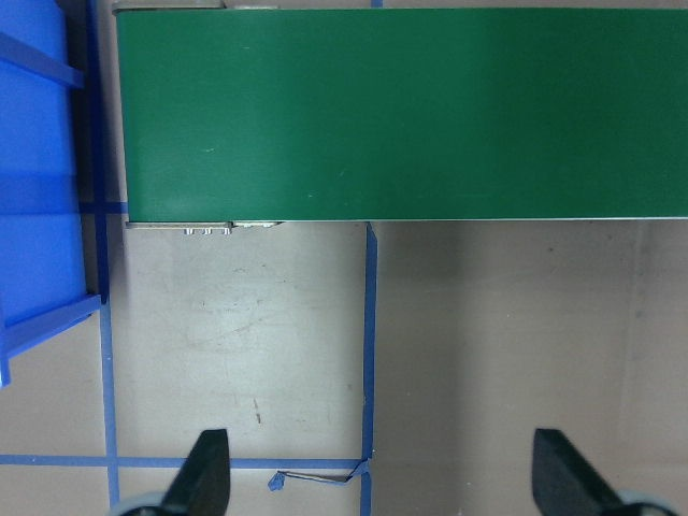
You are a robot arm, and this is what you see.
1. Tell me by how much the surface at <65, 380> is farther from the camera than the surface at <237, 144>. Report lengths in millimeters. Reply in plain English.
My estimate is 93 millimetres.
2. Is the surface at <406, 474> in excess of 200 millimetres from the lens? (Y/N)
Y
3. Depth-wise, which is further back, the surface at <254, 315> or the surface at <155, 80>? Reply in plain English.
The surface at <254, 315> is deeper.
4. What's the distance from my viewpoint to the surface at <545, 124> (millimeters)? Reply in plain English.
368 millimetres.
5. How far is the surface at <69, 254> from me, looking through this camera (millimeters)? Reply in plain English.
The depth is 421 millimetres.
